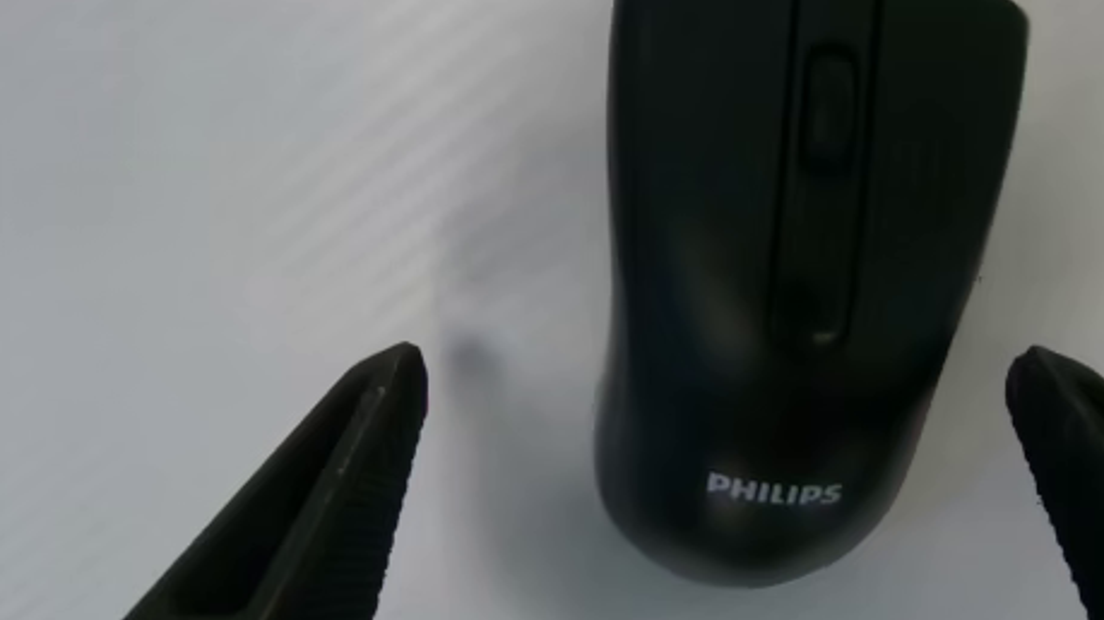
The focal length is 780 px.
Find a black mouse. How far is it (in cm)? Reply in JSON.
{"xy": [818, 85], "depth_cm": 10.0}
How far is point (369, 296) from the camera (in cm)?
13.8
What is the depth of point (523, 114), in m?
0.128
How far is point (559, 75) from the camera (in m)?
0.126
